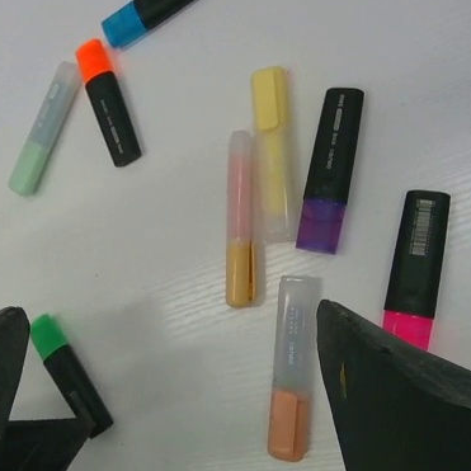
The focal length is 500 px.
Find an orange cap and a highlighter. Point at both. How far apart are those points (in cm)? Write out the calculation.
Orange cap: pixel (93, 59), depth ≈ 39.6 cm
Highlighter: pixel (102, 86), depth ≈ 39.1 cm
Gap in the image plane ≈ 2.5 cm
Depth gap = 39.6 − 39.1 = 0.5 cm
Straight-line distance = √(gap in the image plane² + depth gap²) = √(2.5² + 0.5²) = 2.5 cm
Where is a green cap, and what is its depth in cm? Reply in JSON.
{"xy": [48, 337], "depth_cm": 40.4}
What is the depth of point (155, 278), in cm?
37.7
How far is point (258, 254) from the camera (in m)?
0.342
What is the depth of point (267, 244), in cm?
33.9
